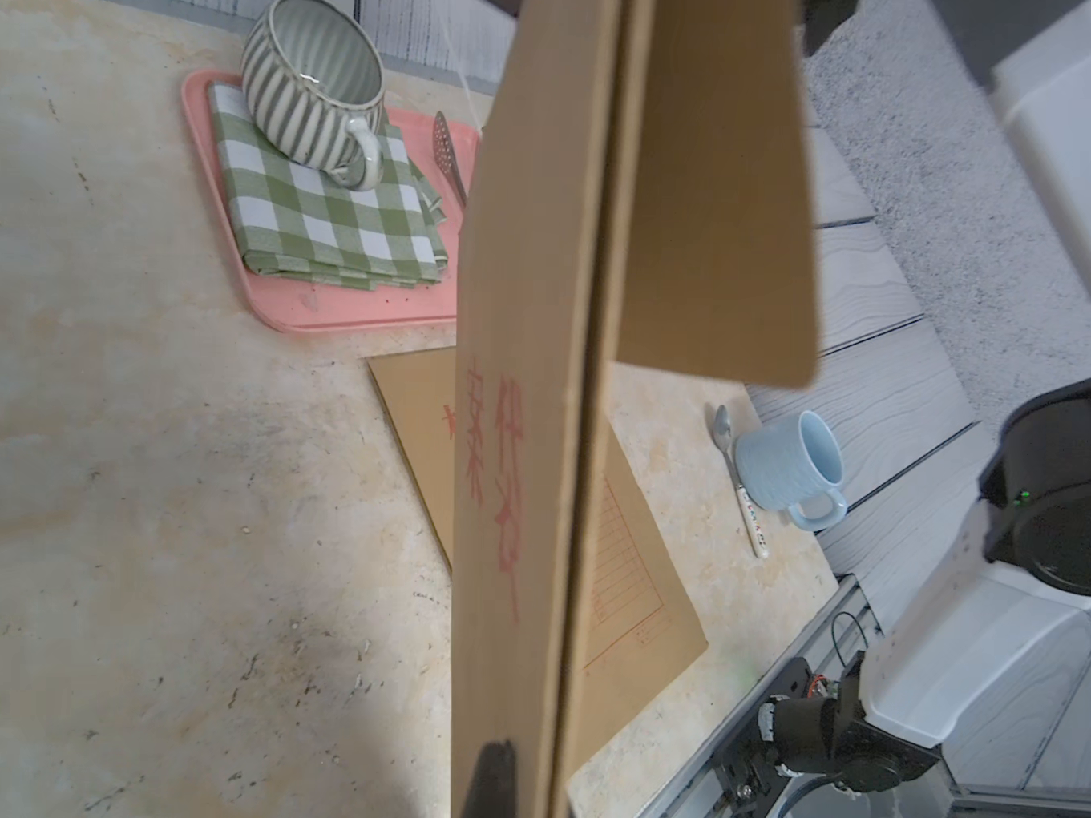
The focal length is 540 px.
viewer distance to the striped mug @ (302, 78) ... 376mm.
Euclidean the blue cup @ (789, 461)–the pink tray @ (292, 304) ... 561mm.
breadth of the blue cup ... 119mm.
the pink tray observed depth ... 399mm.
